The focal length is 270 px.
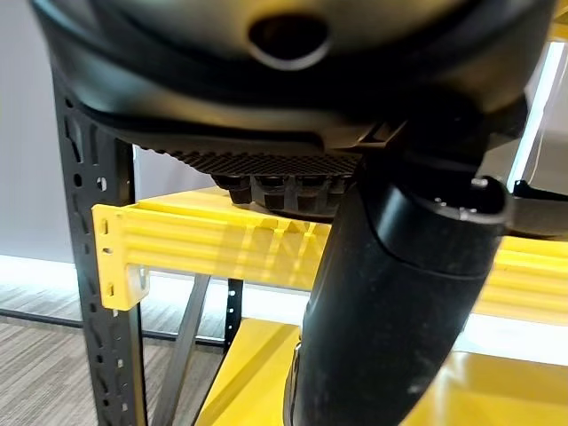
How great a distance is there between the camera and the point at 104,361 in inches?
11.52

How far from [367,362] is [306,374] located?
0.080 ft

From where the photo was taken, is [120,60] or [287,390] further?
[287,390]

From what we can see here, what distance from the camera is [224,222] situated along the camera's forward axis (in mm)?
229

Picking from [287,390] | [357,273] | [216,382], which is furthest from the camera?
[216,382]

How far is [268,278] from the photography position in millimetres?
236

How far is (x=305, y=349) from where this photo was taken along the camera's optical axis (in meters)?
0.087

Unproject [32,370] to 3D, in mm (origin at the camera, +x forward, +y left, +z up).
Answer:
(729, 724, -404)

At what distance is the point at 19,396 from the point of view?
2.085ft

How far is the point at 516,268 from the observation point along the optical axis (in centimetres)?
21.2

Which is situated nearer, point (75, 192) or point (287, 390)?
point (287, 390)

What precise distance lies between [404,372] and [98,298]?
0.969ft

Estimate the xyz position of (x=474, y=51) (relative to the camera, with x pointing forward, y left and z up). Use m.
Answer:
(0.046, -0.031, 0.030)

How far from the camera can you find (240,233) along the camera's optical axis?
0.228 m

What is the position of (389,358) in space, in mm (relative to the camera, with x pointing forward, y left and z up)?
(70, -24, -35)

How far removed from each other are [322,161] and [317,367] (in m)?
0.062

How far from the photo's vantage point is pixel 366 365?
0.236 feet

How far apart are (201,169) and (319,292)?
0.055 m

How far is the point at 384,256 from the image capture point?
2.53 inches

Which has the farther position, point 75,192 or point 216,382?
point 216,382

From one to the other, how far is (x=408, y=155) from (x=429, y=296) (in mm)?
34

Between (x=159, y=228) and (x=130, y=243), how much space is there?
3.3cm

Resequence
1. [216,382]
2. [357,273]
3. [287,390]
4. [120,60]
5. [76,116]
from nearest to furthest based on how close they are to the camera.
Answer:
[120,60] < [357,273] < [287,390] < [76,116] < [216,382]
